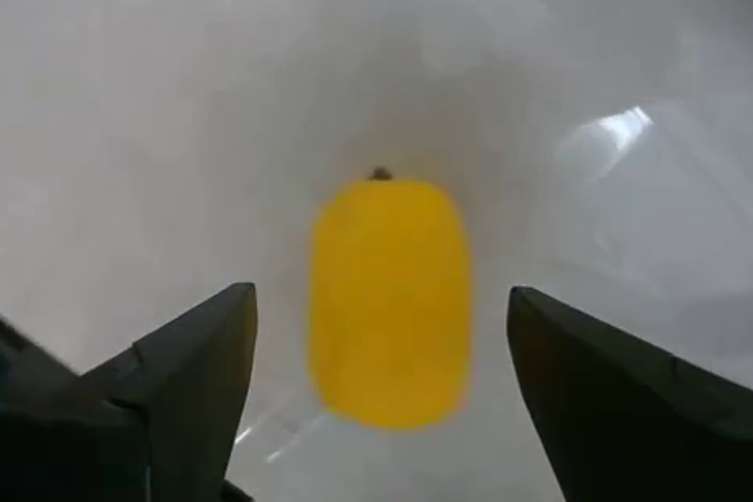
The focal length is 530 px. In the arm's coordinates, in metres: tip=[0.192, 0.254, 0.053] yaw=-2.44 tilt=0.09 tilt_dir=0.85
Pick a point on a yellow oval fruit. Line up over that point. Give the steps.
Yellow oval fruit: at (391, 276)
Going straight down, the gripper lands at: (389, 260)
Gap right in the picture: about 0.001 m
Gap up in the picture: about -0.003 m
Picture right, in the arm's axes = (cos(yaw), sin(yaw)) = (cos(-2.44), sin(-2.44)) = (-0.764, -0.645)
Picture up, in the arm's axes = (-sin(yaw), cos(yaw)) = (0.645, -0.764)
Move = gap right * picture right + gap up * picture up = 0.001 * (-0.764, -0.645) + (-0.003) * (0.645, -0.764) = (-0.003, 0.002) m
Goal = tip + move = (0.192, 0.254) + (-0.003, 0.002) = (0.189, 0.256) m
Distance to move = sqrt((-0.003)^2 + 0.002^2) = 0.004 m
Lined up to begin with (within 0.02 m)? 0.004 < 0.02, so yes
